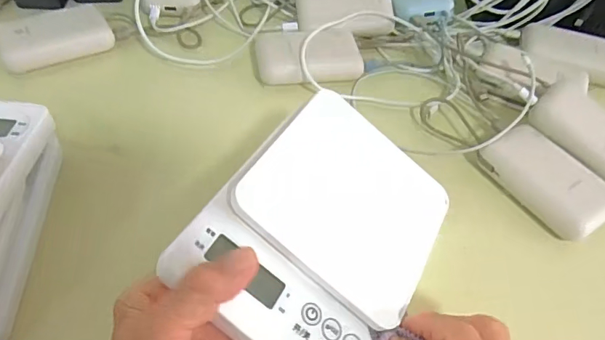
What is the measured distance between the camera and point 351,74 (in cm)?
45.7

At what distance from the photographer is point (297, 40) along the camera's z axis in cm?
45.3

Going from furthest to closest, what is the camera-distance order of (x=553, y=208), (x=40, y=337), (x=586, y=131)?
(x=586, y=131), (x=553, y=208), (x=40, y=337)

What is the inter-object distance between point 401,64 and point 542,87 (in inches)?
5.41

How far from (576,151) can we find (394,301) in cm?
23.2

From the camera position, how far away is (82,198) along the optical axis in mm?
342

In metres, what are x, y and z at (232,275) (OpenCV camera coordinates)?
(-0.034, 0.051, 0.220)

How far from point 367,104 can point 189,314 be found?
0.955 feet

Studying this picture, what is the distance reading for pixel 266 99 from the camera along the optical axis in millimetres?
431

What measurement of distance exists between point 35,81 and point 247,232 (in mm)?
296

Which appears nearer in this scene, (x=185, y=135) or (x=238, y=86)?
(x=185, y=135)

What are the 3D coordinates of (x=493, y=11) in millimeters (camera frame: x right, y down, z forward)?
(216, -179, 516)

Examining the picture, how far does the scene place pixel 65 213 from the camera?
33.1 centimetres

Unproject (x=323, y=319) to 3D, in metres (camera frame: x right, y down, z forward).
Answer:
(0.012, 0.085, 0.259)

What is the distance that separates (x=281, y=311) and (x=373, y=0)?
1.219 feet

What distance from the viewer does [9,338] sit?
279 mm

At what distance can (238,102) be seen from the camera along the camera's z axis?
42.8 cm

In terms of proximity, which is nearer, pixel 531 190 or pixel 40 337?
pixel 40 337

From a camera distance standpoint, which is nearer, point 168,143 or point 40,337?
point 40,337

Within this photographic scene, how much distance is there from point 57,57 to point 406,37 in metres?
0.357

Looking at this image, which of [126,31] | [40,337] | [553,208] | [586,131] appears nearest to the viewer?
[40,337]

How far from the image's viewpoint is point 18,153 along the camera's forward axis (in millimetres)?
309

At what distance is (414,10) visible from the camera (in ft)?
1.634
